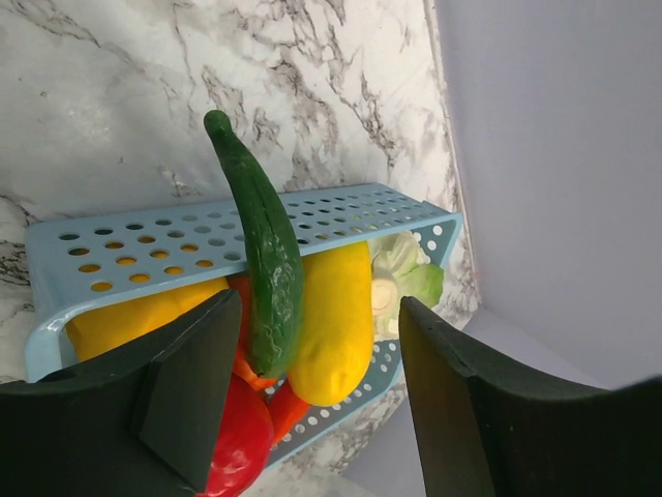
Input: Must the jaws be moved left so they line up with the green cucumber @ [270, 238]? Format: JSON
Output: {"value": true}
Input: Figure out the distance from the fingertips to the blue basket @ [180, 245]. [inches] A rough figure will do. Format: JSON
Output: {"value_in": 3}
